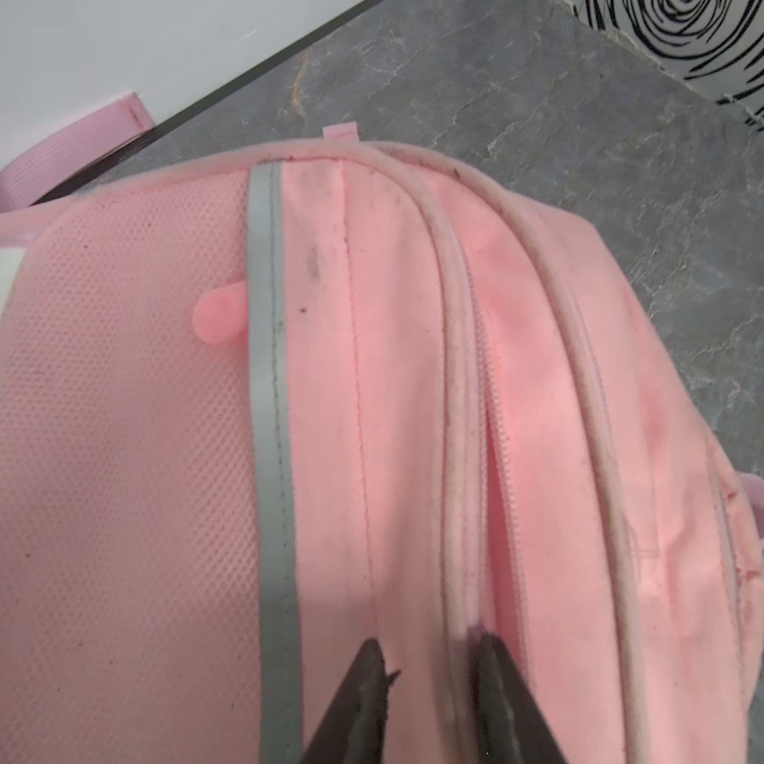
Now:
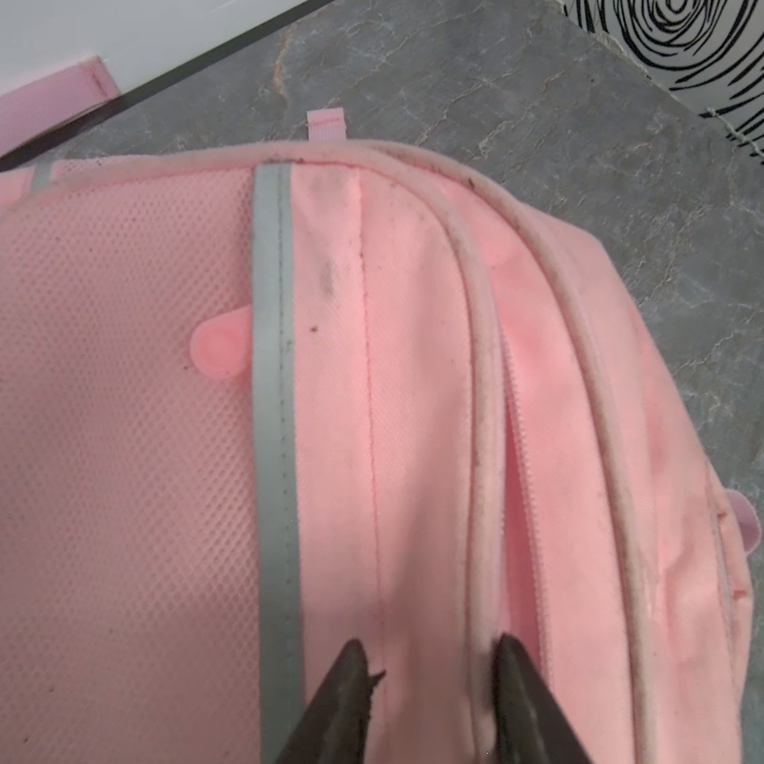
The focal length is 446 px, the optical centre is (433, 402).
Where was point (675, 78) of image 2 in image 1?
[689, 66]
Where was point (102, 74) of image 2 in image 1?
[137, 108]
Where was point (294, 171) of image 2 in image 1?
[285, 168]
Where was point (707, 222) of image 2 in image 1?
[723, 207]
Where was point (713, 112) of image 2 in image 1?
[730, 97]
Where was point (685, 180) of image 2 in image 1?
[699, 167]
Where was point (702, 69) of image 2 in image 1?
[716, 55]
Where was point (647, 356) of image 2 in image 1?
[643, 335]
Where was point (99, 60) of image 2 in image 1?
[135, 95]
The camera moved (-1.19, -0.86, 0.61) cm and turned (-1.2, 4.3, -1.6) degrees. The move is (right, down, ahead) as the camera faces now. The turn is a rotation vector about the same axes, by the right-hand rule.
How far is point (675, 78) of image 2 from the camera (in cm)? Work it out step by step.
Match in image 1: (689, 66)
Lens distortion: small, but non-square pixels can throw off triangulation
Depth by eye ≈ 39.9 cm
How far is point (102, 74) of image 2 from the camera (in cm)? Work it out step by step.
Match in image 1: (137, 108)
Lens distortion: small, but non-square pixels can throw off triangulation
Depth by eye ≈ 32.2 cm
